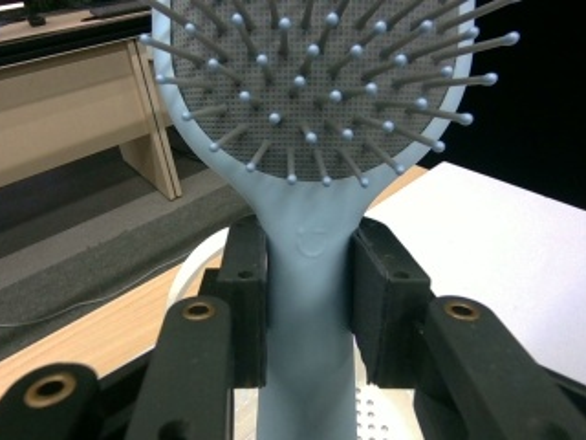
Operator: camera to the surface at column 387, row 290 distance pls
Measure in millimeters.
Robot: About 77mm.
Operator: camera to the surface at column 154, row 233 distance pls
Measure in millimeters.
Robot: About 1566mm.
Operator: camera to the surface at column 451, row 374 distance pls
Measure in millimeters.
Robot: About 62mm.
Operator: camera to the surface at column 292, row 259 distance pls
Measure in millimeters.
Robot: About 92mm.
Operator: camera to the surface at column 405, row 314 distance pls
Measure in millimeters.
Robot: About 78mm.
